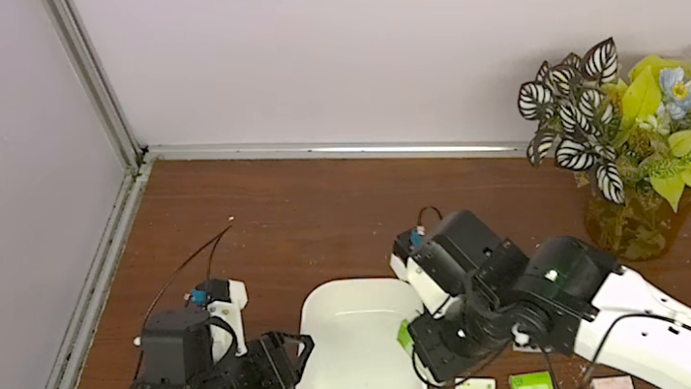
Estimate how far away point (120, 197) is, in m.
1.248
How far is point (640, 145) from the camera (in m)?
0.932
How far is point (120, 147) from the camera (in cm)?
123.6
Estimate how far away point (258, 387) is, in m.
0.751
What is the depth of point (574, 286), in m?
0.528
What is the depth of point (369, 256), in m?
1.104
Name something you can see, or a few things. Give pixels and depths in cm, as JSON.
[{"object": "potted artificial plant", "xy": [638, 146], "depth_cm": 93.2}]
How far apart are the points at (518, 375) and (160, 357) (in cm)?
47.4
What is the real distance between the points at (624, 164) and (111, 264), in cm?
80.1
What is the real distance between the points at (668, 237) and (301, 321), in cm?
57.7
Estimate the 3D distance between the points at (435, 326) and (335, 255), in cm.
45.8
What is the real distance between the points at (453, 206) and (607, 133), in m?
0.309
